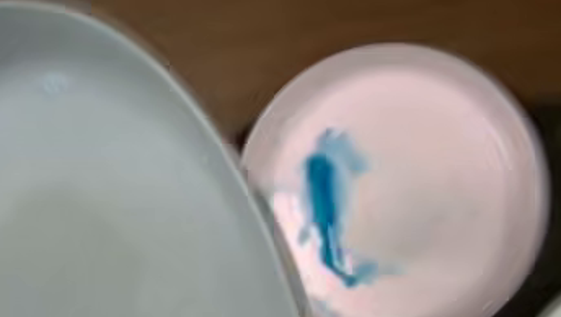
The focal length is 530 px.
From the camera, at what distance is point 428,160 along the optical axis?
1.091 ft

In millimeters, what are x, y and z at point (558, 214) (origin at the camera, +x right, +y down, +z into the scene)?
(168, 34, 305)

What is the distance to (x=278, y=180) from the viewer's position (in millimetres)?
358

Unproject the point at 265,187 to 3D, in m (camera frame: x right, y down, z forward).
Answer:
(-0.010, 0.020, 0.358)

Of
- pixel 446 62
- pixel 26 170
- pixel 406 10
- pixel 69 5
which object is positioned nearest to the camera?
pixel 26 170

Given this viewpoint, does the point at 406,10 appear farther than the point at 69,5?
No

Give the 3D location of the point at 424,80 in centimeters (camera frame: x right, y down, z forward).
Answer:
(9.4, -5.0, 34.2)

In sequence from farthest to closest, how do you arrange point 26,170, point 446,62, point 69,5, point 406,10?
1. point 69,5
2. point 406,10
3. point 446,62
4. point 26,170

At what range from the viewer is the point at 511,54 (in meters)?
0.350

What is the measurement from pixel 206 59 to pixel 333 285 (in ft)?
0.690

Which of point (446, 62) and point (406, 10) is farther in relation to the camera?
point (406, 10)

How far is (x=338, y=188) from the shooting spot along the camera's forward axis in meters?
0.351

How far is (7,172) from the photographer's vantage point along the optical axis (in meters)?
0.140

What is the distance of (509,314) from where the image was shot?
29.6cm

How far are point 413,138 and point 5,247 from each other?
256 mm

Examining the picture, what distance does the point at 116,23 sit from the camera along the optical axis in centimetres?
48.2

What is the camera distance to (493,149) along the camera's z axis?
0.315 meters

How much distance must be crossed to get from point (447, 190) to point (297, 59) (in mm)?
155

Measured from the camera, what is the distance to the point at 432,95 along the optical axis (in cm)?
33.8

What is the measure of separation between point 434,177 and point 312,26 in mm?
157

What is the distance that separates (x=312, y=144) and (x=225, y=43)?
129 millimetres

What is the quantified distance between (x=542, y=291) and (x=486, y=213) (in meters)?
0.056
